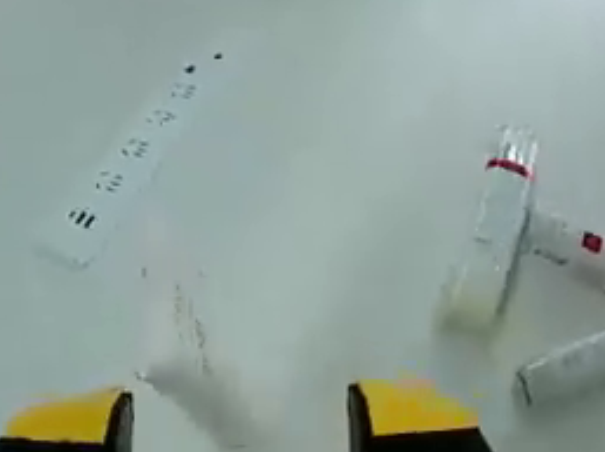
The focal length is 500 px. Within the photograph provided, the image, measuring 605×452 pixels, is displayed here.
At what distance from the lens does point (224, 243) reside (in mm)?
360

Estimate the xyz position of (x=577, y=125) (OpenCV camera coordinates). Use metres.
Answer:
(0.260, -0.084, 0.407)

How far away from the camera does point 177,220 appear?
375 millimetres

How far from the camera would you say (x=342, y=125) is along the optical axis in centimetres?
42.3

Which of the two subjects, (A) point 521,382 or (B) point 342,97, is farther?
(B) point 342,97

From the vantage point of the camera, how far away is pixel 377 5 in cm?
53.8

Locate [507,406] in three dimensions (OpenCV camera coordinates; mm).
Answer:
(129, 113, 277)

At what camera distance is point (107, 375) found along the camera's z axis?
302mm

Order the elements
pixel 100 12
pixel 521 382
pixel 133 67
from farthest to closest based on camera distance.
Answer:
pixel 100 12, pixel 133 67, pixel 521 382

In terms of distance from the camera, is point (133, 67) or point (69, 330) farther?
point (133, 67)

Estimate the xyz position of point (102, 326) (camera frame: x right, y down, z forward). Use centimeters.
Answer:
(-13.7, 7.3, 32.3)

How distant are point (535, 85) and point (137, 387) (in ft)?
1.43

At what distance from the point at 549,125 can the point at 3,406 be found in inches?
19.55

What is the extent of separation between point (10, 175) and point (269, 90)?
26.5cm

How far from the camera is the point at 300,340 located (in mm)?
314

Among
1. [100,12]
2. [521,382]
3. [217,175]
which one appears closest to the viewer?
[521,382]

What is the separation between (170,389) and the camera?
14.2 cm

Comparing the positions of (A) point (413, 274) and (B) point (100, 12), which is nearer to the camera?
(A) point (413, 274)

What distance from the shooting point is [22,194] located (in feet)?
1.31

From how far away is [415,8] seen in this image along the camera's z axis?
53.0 centimetres

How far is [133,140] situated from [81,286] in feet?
0.50

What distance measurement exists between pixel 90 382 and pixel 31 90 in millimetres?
367

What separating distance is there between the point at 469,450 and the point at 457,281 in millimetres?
224
